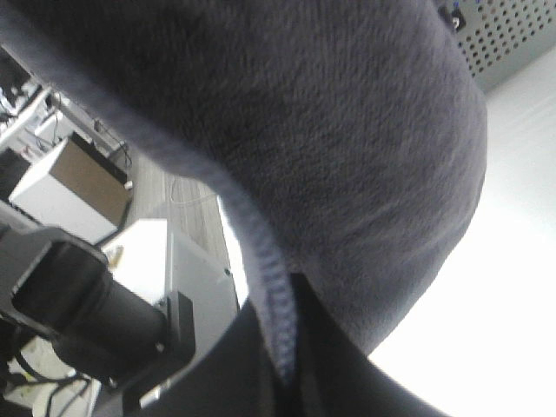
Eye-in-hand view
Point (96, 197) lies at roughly 240.9 cm from the camera.
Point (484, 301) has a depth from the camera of 33.5 cm.
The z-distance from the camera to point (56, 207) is 228.1 cm.
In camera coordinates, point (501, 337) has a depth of 31.2 cm.
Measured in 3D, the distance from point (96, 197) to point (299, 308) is 252.1 cm.
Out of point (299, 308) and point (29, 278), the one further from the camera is point (29, 278).
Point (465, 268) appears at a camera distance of 36.2 cm.
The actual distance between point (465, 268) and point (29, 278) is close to 37.1 cm.
